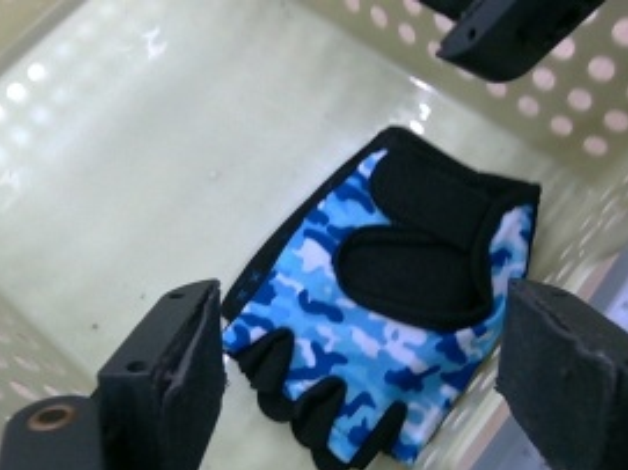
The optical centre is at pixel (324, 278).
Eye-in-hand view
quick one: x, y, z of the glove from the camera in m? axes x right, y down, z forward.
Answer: (0.013, 0.010, 0.174)
